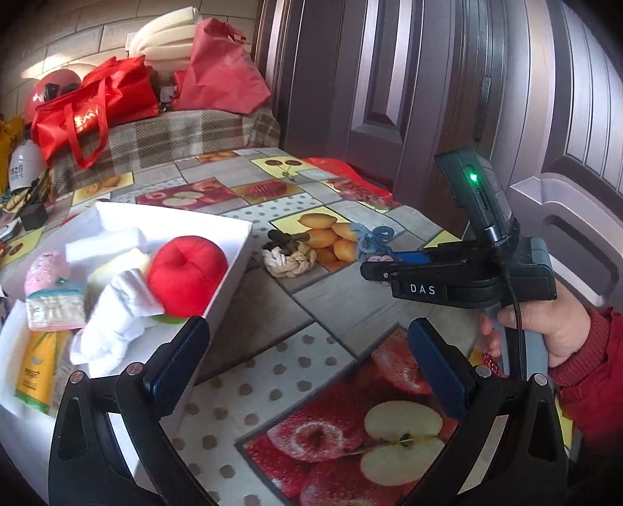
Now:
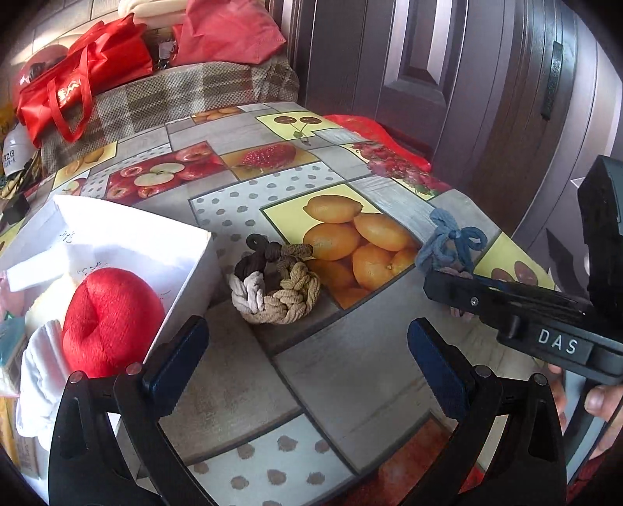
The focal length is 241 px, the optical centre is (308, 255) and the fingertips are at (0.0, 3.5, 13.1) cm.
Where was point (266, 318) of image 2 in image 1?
[287, 268]
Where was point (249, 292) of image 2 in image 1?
[276, 255]
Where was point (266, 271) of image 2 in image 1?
[282, 248]
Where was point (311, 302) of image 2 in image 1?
[312, 261]
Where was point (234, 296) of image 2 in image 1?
[267, 258]
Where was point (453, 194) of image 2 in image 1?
[404, 208]
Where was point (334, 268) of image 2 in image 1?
[322, 252]
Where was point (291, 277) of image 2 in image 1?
[299, 249]
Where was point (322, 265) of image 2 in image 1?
[315, 249]
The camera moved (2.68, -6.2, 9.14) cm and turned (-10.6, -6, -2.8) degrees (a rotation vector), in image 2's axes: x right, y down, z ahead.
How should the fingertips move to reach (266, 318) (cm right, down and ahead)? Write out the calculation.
Same point in image 1: (287, 268)
Lens distortion: small
With the camera's turn undone = (287, 268) rotated by (10.6, 6, 2.8) degrees = (313, 223)
Shift in y = 223 - 318 = -95 px
Pixels from centre = 223 - 255 = -32 px
Depth = (focal length * move down - pixels from centre * move ahead) / shift = (241 * (-6.2) - (-32) * 9.14) / (-95) = (-1494.2 - (-292.48)) / (-95) = -1201.72 / (-95) = 12.6 cm
Right of the camera = (x - centre x) * depth / focal length = (266 - 308) * 12.6 / 241 = -2.2 cm
Down from the camera = (y - centre y) * depth / focal length = (318 - 255) * 12.6 / 241 = 3.3 cm
From the fingertips = (right, down, depth) - fingertips = (-2.2, 3.3, 12.6) - (0.0, 3.5, 13.1) = (-2.2, -0.2, -0.5) cm
Between the fingers? maybe
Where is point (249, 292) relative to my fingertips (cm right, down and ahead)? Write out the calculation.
Same point in image 1: (276, 255)
Lens distortion: small
With the camera's turn undone = (276, 255) rotated by (10.6, 6, 2.8) degrees = (302, 209)
Shift in y = 209 - 292 = -83 px
Pixels from centre = 209 - 255 = -46 px
Depth = (focal length * move down - pixels from centre * move ahead) / shift = (241 * (-6.2) - (-46) * 9.14) / (-83) = (-1494.2 - (-420.44)) / (-83) = -1073.76 / (-83) = 12.9 cm
Right of the camera = (x - centre x) * depth / focal length = (249 - 308) * 12.9 / 241 = -3.2 cm
Down from the camera = (y - centre y) * depth / focal length = (292 - 255) * 12.9 / 241 = 2.0 cm
From the fingertips = (right, down, depth) - fingertips = (-3.2, 2.0, 12.9) - (0.0, 3.5, 13.1) = (-3.2, -1.5, -0.2) cm
Between the fingers? maybe
